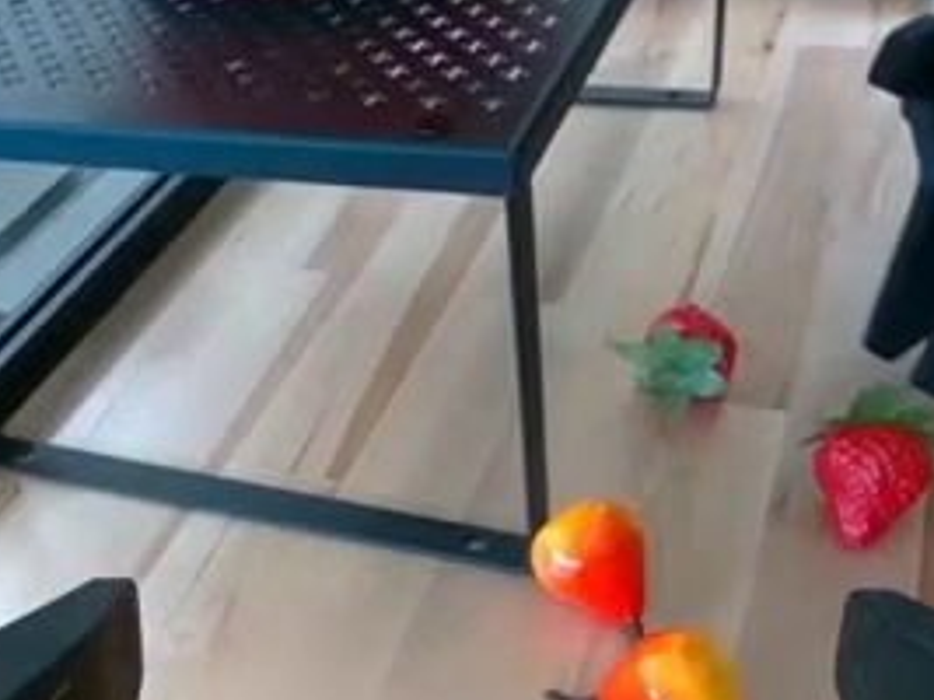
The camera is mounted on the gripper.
Question: What would you say the width of the strawberry at (876, 439) is?
Answer: 4.1cm

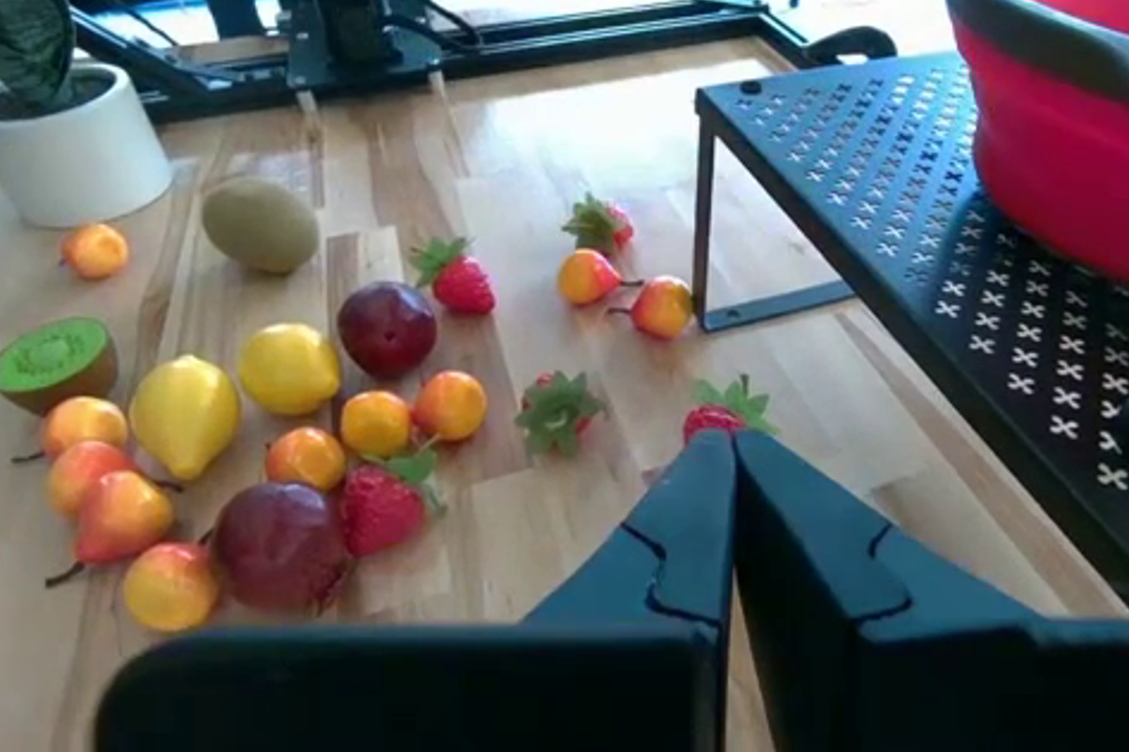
Question: What would you say the width of the yellow lemon at (287, 359) is?
Answer: 4.5cm

